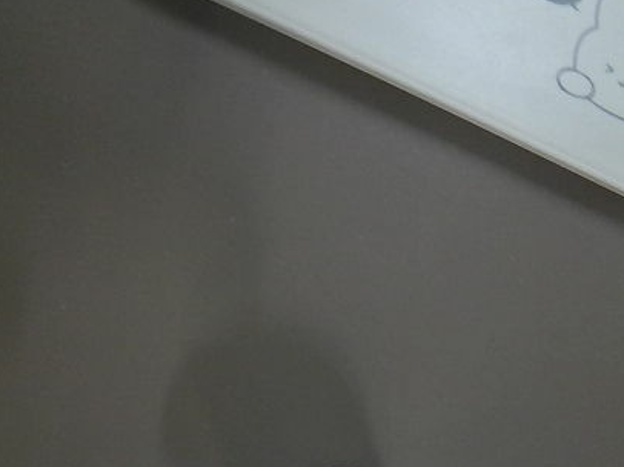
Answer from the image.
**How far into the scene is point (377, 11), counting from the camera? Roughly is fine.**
About 302 millimetres.

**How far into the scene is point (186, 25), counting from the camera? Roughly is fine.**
About 284 millimetres.

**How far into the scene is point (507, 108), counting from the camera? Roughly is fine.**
About 310 millimetres.

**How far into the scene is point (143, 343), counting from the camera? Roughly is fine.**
About 265 millimetres.

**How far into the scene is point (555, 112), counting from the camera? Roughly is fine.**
About 316 millimetres.

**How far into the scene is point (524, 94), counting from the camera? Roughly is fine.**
About 313 millimetres.

